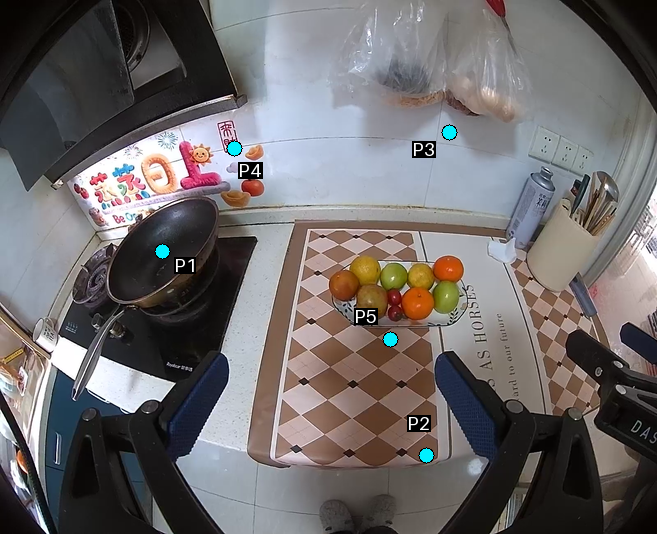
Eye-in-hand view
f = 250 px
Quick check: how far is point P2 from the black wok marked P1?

0.718 m

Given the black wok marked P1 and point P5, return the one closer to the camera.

point P5

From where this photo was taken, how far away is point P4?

0.510 m

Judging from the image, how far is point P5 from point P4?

0.546 m

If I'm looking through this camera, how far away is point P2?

0.309 m

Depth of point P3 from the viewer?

0.443 m

